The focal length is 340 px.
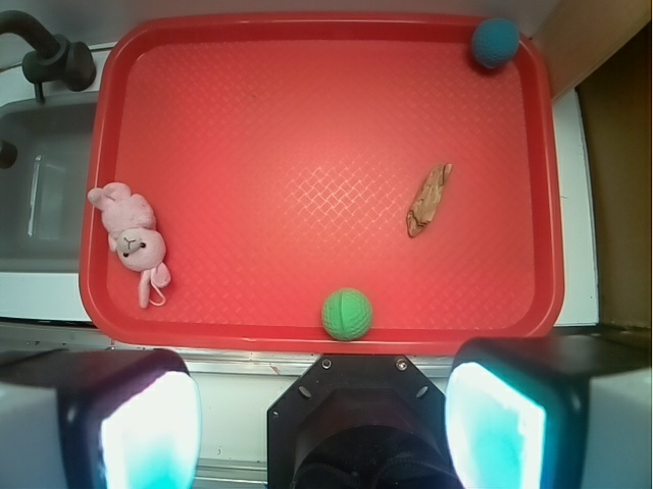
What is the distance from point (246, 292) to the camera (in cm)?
28.3

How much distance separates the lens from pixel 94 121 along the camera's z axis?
1.021 ft

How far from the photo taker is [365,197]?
0.287 metres

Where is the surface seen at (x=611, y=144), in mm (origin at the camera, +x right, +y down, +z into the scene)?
(254, -89, 259)

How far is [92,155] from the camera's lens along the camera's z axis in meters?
0.288

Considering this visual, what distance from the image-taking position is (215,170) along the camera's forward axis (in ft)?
0.968

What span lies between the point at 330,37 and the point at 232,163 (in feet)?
0.485

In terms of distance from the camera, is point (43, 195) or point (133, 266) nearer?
point (133, 266)

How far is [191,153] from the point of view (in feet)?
0.976

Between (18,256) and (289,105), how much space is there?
29.6 centimetres

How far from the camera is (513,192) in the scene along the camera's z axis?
11.12 inches

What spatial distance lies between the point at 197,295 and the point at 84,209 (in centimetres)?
14.0

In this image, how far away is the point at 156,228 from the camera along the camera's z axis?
0.292 meters

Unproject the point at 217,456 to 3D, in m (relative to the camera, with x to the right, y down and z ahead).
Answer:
(-0.078, 0.175, 0.275)

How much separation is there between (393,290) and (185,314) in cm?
17.6

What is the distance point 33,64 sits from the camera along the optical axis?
286mm

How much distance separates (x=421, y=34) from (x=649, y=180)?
0.222 meters

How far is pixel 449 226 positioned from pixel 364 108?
12.7 centimetres

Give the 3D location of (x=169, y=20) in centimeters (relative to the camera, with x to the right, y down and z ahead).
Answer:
(-13.1, -21.3, 29.7)
